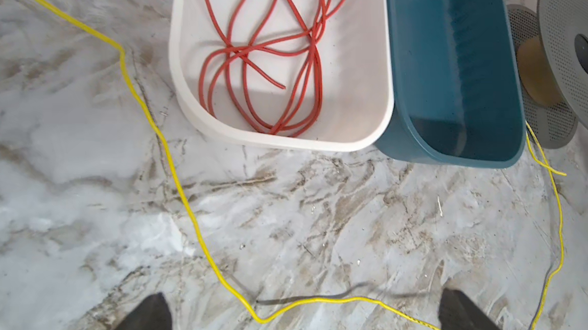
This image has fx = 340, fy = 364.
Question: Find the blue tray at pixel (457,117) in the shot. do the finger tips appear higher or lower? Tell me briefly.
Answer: In the shot, the finger tips appear lower than the blue tray at pixel (457,117).

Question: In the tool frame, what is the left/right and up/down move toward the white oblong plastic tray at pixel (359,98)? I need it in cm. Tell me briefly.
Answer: Shift 4.8 cm to the right and 2.7 cm down.

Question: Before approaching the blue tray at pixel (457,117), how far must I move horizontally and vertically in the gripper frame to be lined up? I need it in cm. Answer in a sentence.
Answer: Move the gripper 17.2 cm to the right and 8.1 cm down.

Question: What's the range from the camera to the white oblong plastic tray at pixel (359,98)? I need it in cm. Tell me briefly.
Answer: Its depth is about 29.0 cm.

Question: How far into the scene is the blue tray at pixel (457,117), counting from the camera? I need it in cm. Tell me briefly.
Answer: The depth is 38.2 cm.

